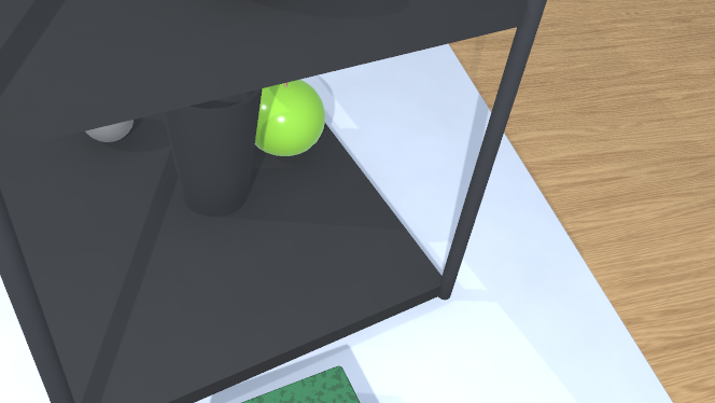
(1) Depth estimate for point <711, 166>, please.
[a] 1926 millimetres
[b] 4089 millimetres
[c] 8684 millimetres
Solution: a
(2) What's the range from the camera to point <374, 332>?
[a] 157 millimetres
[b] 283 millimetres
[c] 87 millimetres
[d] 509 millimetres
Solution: d
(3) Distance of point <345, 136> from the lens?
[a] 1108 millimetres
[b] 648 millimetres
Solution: b
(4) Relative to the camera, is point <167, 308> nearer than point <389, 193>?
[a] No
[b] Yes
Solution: b
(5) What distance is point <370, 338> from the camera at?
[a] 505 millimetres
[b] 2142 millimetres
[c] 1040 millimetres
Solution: a
